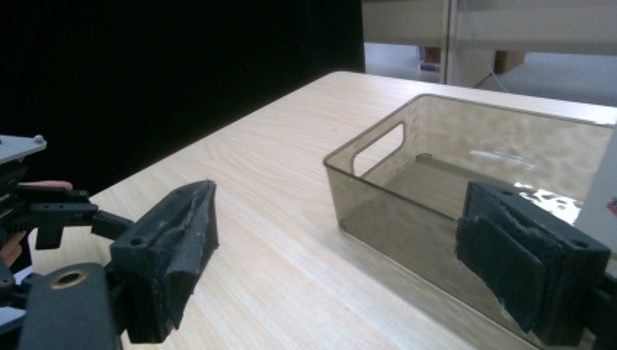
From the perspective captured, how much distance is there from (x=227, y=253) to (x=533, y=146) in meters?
0.30

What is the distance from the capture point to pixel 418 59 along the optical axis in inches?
96.34

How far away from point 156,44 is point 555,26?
60.31 inches

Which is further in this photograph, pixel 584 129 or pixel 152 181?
pixel 152 181

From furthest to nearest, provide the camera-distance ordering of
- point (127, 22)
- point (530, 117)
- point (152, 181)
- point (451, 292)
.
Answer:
point (127, 22) > point (152, 181) > point (530, 117) > point (451, 292)

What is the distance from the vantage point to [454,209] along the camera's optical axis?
0.30 meters

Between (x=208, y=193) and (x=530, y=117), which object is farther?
(x=530, y=117)

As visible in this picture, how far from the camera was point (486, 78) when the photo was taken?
77.40 inches

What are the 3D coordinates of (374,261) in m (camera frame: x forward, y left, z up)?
(0.268, -0.056, -0.073)

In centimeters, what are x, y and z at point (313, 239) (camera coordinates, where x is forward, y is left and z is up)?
(30.3, -0.5, -6.2)

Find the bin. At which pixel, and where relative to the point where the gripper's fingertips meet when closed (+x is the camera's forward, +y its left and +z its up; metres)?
(379,197), offset (0.117, -0.043, -0.010)

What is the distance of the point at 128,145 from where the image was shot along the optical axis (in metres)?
1.15

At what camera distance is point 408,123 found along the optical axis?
336mm

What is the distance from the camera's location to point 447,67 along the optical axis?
1.63m

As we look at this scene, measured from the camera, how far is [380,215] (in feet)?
0.79

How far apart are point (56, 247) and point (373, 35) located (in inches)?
74.96

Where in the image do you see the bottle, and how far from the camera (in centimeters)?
(604, 191), 16.3 centimeters

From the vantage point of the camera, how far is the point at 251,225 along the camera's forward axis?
33.9 centimetres

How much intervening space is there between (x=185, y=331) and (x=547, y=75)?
234.4 cm
